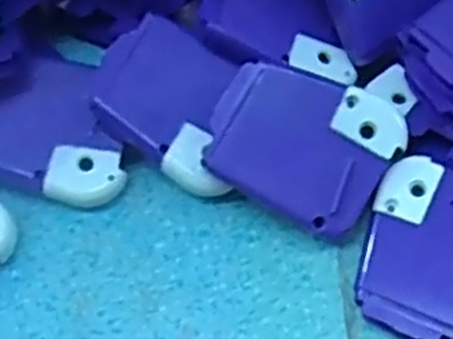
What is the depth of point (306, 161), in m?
0.28
